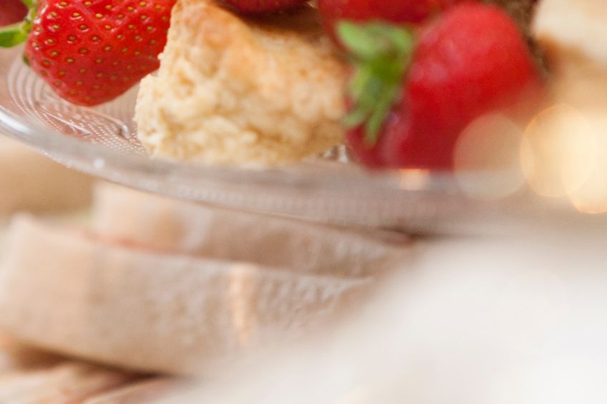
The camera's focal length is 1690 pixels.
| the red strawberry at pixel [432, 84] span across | 4 cm |
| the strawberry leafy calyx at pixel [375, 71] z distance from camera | 33 cm |
